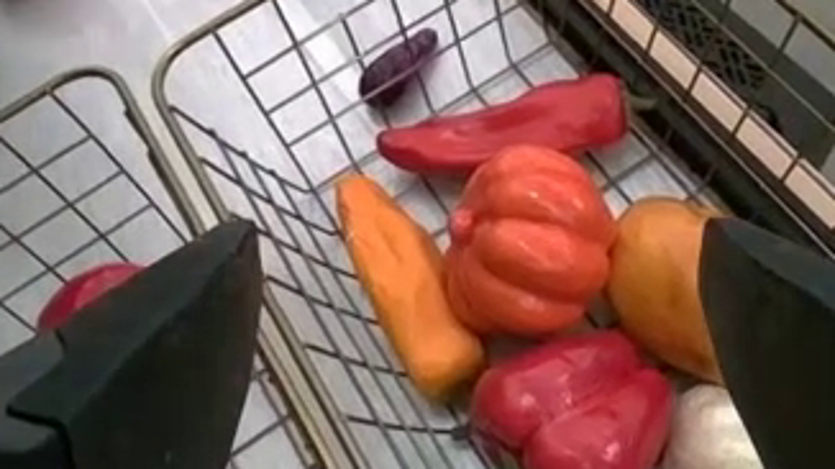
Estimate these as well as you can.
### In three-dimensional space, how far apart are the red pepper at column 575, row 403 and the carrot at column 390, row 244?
11.6 centimeters

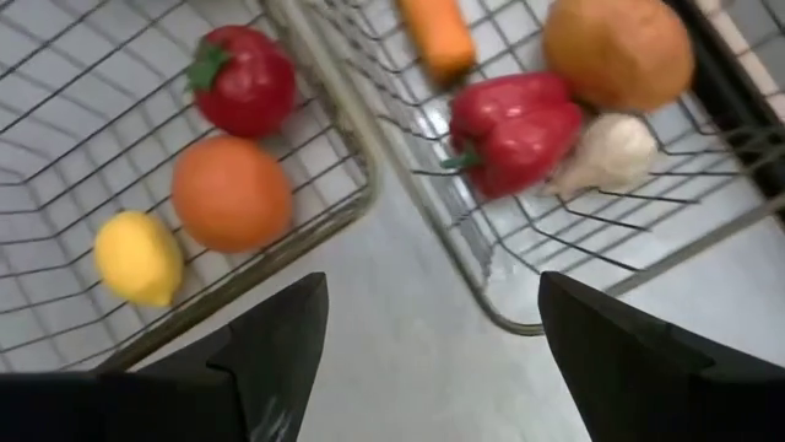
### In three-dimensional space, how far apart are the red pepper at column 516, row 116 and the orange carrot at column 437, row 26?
8.3 centimeters

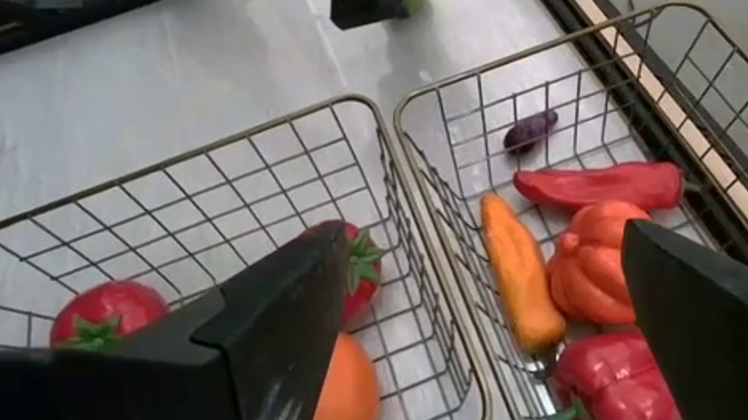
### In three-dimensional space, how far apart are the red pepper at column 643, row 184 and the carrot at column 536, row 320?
12.7 centimeters

